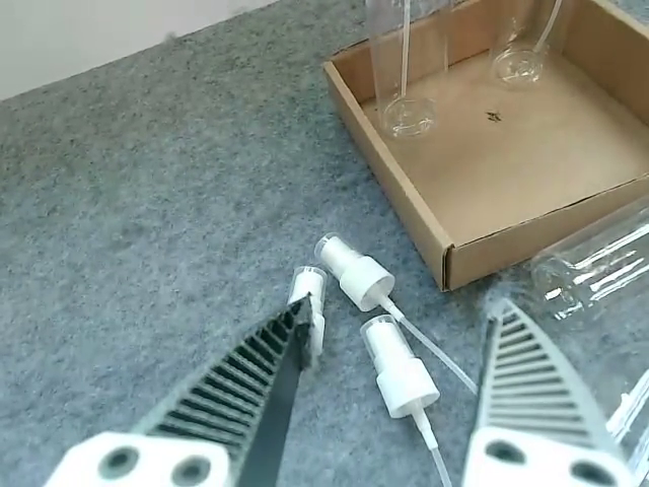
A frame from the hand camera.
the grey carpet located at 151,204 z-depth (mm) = 312
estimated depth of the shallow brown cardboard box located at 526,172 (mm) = 263
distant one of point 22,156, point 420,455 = point 22,156
